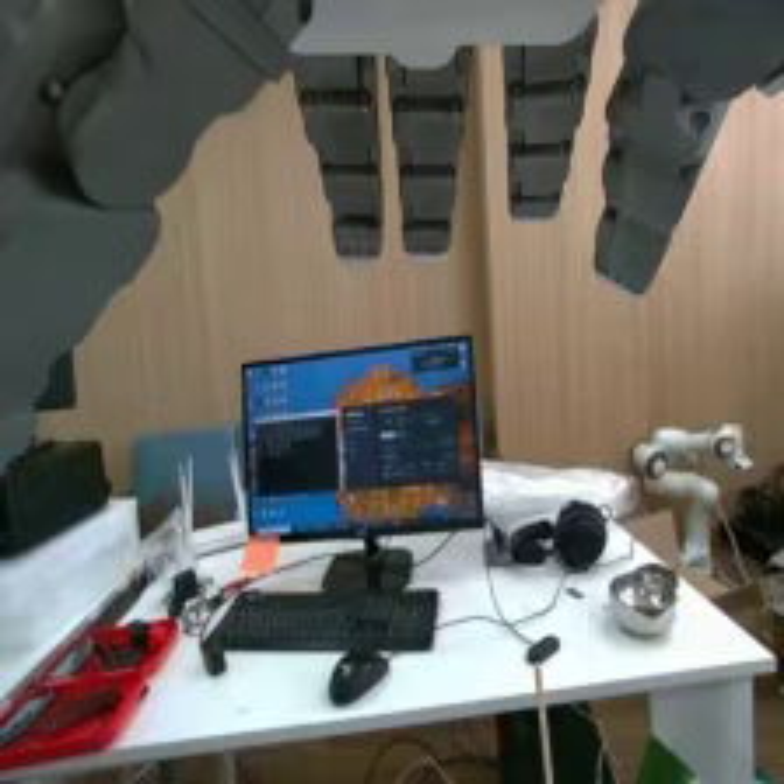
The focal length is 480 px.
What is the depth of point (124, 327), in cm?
281.0
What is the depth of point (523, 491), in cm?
114.0
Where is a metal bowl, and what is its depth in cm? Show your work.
Position in the image: (642, 603)
Edges: (610, 600), (677, 600)
Apparent size = 677 − 610 = 67 px
Actual size ≈ 11.0 cm
Depth = focal length × actual size ÷ apparent size = 480 × 11.0 ÷ 67 = 78.8 cm
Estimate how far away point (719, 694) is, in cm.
73.7
